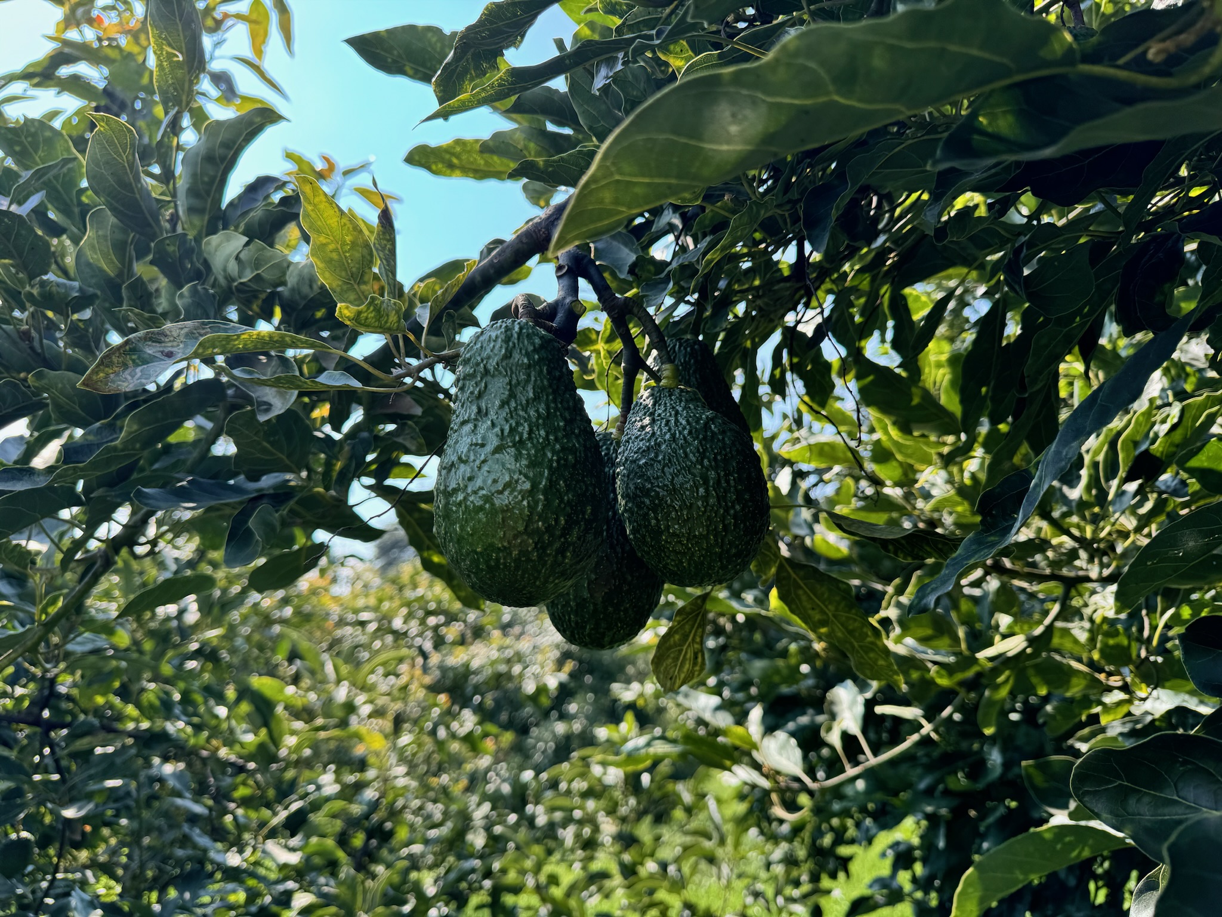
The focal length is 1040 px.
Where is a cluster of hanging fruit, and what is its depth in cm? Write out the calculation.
Pixel: (594, 486)
Opposite edges: (445, 449), (765, 527)
Apparent size = sqrt((765 - 445)^2 + (527 - 449)^2) = 329 px
Actual size ≈ 12.9 cm
Distance = focal length * actual size / apparent size = 1040 * 12.9 / 329 = 40.8 cm
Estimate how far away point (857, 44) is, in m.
0.223
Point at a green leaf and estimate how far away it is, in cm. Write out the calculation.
Pixel: (1051, 464)
Opposite edges: (909, 613), (1193, 312)
Apparent size = sqrt((1193 - 909)^2 + (613 - 312)^2) = 414 px
Actual size ≈ 13.3 cm
Distance = focal length * actual size / apparent size = 1040 * 13.3 / 414 = 33.4 cm
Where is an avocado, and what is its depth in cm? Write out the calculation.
Pixel: (520, 471)
Opposite edges: (512, 319), (527, 603)
Apparent size = sqrt((527 - 512)^2 + (603 - 319)^2) = 284 px
Actual size ≈ 10.8 cm
Distance = focal length * actual size / apparent size = 1040 * 10.8 / 284 = 39.5 cm
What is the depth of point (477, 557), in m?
0.386
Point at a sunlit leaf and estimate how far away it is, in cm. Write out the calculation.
Pixel: (336, 245)
Opposite edges: (304, 176), (363, 302)
Apparent size = sqrt((363 - 304)^2 + (302 - 176)^2) = 139 px
Actual size ≈ 5.1 cm
Distance = focal length * actual size / apparent size = 1040 * 5.1 / 139 = 38.2 cm
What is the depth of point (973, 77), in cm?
23.0
